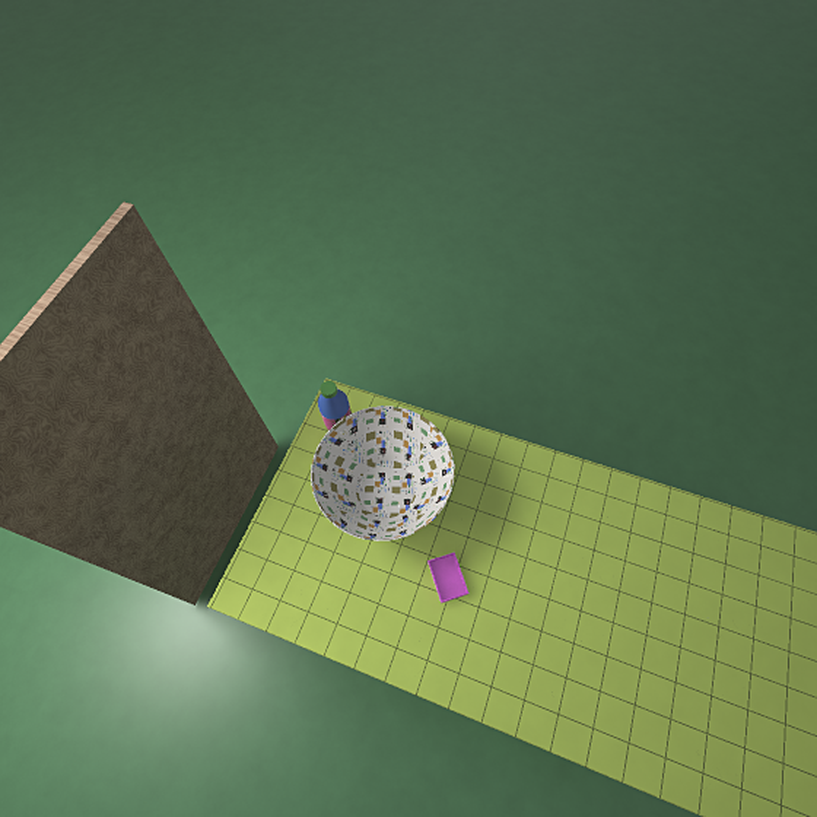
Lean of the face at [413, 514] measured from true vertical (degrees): 38
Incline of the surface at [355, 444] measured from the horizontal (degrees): 54
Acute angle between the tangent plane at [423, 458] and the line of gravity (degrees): 37
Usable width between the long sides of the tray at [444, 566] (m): 0.047
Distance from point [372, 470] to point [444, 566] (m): 0.233
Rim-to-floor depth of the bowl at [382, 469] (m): 0.104
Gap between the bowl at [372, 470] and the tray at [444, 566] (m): 0.077
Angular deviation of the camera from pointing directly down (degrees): 28
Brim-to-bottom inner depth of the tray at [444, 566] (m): 0.008
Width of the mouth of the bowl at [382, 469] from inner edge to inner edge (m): 0.254
